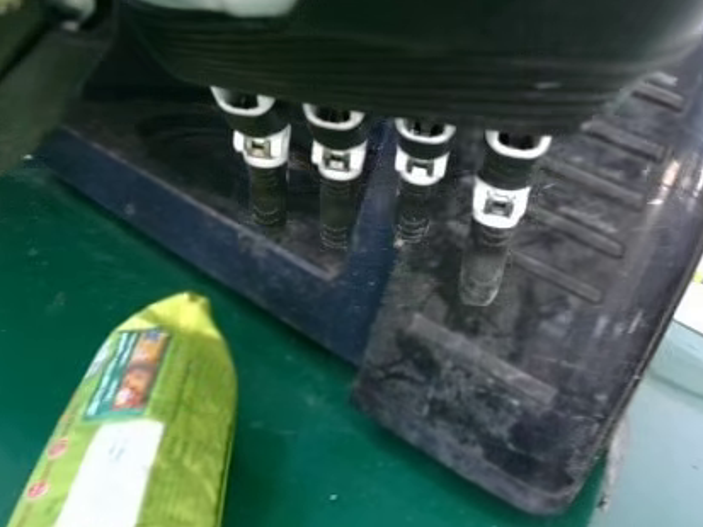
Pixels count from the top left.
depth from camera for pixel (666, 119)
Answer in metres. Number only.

0.185

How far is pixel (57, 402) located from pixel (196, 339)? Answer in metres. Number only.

0.070

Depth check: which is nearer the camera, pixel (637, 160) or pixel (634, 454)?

pixel (637, 160)

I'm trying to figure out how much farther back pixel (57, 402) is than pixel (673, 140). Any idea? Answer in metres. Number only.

0.046

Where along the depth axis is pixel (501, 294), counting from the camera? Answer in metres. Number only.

0.228

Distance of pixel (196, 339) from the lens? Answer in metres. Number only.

0.222

